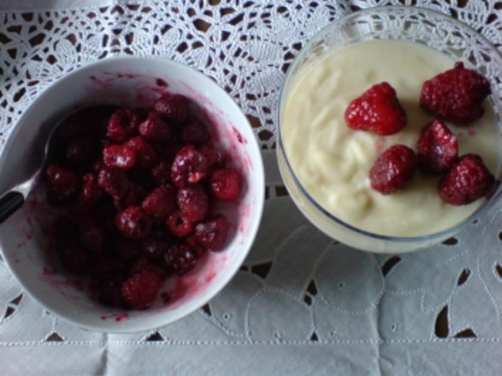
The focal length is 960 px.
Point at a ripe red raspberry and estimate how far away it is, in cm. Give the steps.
Location: (455, 95)
Opposite edges: (420, 99), (490, 90)
Size in pixels = √((490 - 420)² + (99 - 90)²) = 71 px
Physical size ≈ 2.4 cm
Depth = focal length × physical size / size in pixels = 960 × 2.4 / 71 = 32.5 cm
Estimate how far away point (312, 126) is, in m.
0.33
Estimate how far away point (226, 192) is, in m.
0.33
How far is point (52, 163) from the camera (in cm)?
33.4
